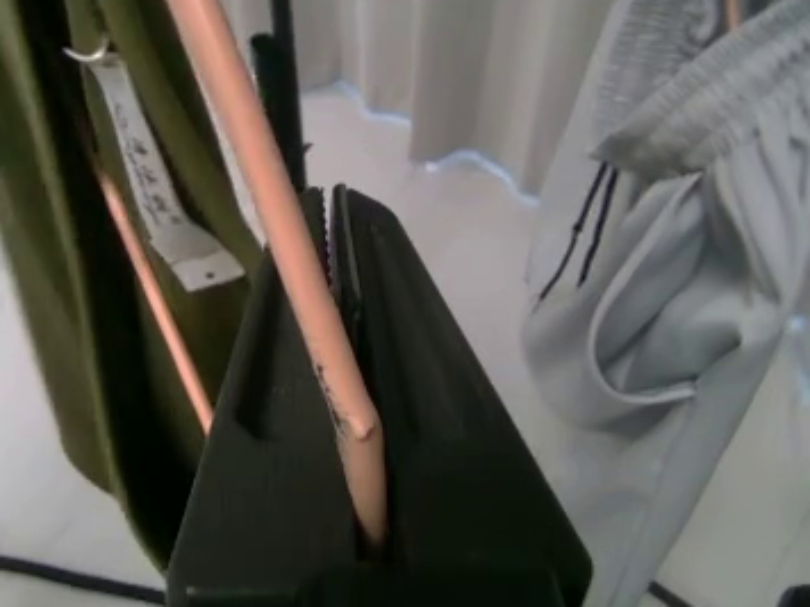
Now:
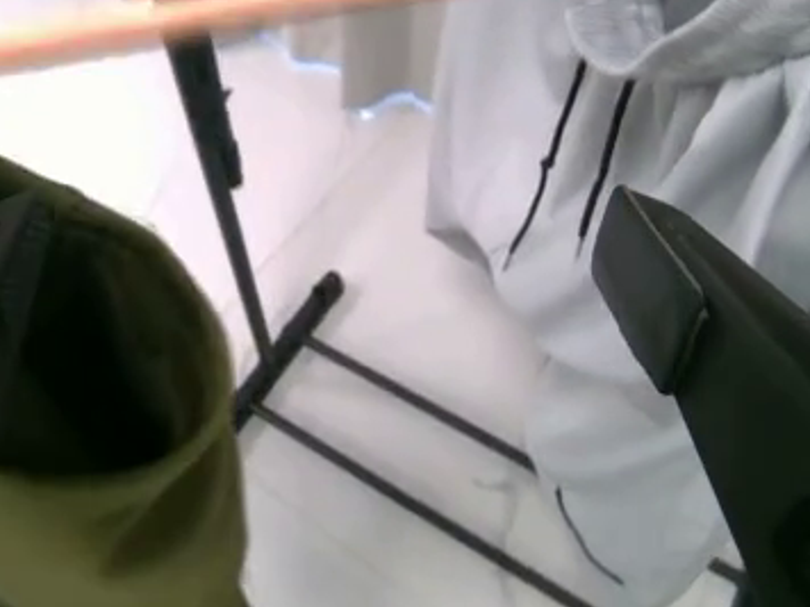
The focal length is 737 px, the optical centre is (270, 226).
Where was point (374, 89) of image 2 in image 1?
[441, 145]
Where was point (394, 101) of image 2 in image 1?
[459, 158]
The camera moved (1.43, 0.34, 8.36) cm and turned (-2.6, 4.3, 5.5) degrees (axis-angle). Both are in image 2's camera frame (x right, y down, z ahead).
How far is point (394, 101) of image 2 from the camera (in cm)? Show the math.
In image 1: (459, 158)
Lens distortion: small
Without the rotation = (459, 158) rotated by (2.6, -4.3, -5.5) degrees = (393, 110)
Shift in y = 110 - 101 = 9 px, too small to triangulate
Depth by eye: about 160.3 cm
